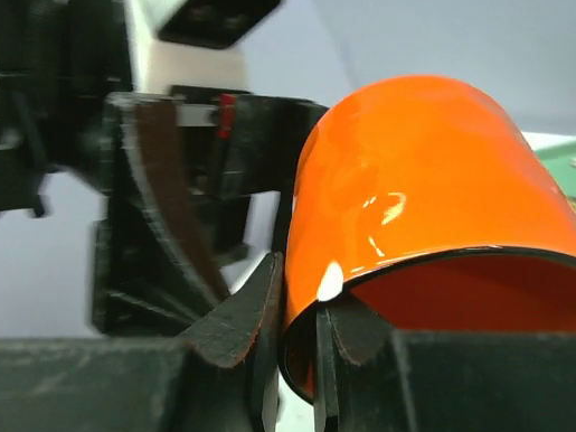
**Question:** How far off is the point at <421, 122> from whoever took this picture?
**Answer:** Approximately 12.0 cm.

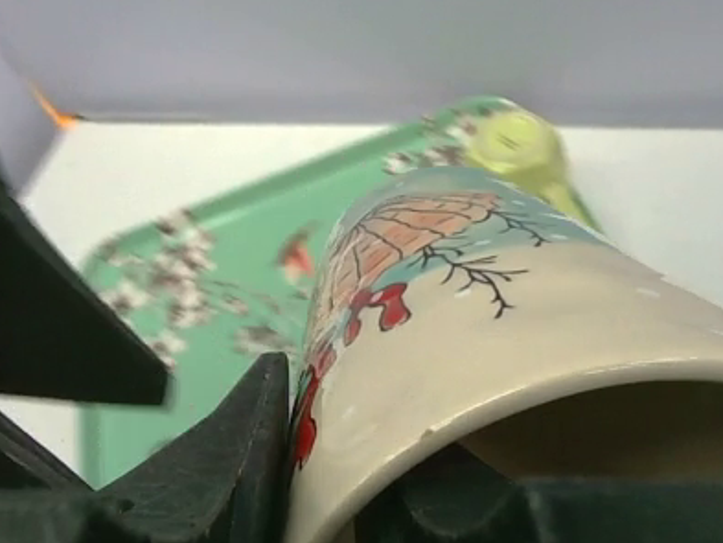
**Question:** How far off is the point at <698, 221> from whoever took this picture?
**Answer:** Approximately 57.3 cm.

